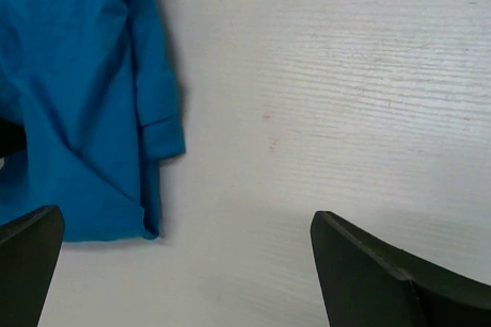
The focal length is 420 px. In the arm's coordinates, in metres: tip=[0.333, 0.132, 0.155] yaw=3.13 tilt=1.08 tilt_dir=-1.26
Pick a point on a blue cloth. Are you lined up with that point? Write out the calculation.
Blue cloth: at (61, 56)
Where the gripper would land if it went straight down: (305, 220)
Gap right in the picture ≈ -0.176 m
Gap up in the picture ≈ 0.126 m
Picture right, in the arm's axes = (cos(yaw), sin(yaw)) = (cos(3.13), sin(3.13)) = (-1.000, 0.012)
Picture up, in the arm's axes = (-sin(yaw), cos(yaw)) = (-0.012, -1.000)
Move = gap right * picture right + gap up * picture up = -0.176 * (-1.000, 0.012) + 0.126 * (-0.012, -1.000) = (0.174, -0.128) m
Goal = tip + move = (0.333, 0.132) + (0.174, -0.128) = (0.507, 0.004) m
Distance to move = sqrt(0.174^2 + (-0.128)^2) = 0.216 m
Lined up (within 0.02 m)? 0.216 >= 0.02, so no
